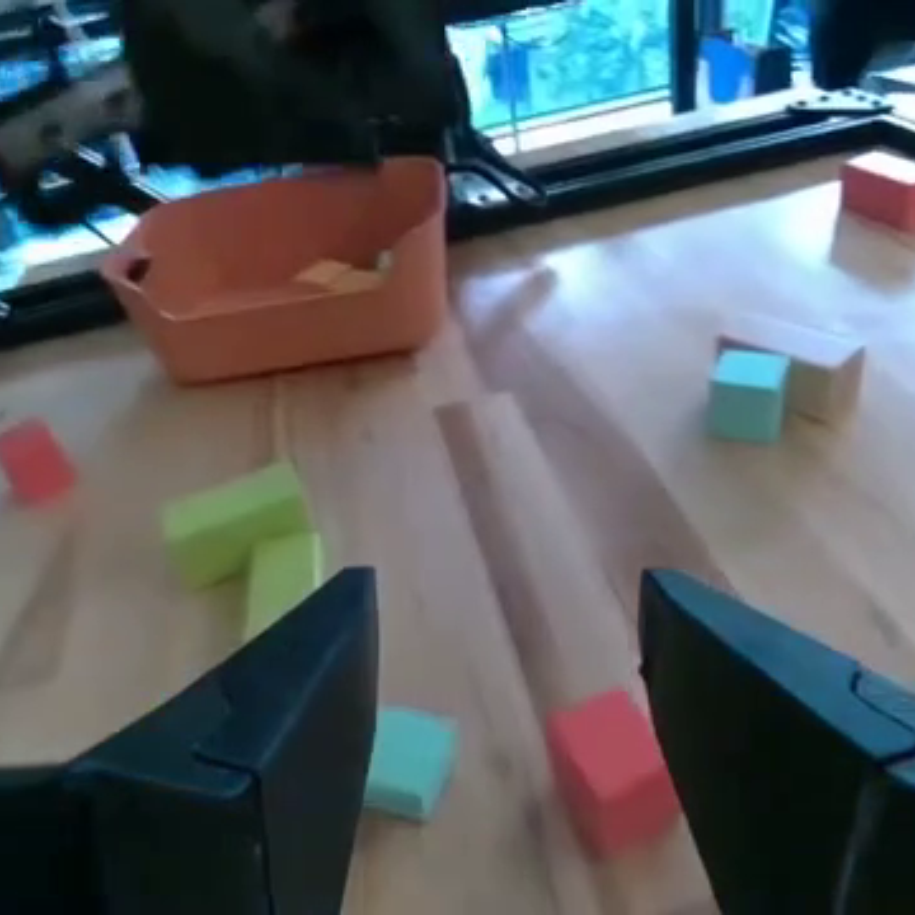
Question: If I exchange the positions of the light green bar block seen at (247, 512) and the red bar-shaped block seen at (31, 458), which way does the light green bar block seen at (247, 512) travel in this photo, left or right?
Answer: left

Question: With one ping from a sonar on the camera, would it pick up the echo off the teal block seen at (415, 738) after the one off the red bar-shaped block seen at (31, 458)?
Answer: no

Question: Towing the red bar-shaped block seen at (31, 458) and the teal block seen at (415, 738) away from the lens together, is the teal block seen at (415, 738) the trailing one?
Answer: yes

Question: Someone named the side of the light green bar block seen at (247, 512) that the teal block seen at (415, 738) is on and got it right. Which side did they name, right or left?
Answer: right

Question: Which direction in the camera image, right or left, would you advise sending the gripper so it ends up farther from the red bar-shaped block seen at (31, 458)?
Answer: right

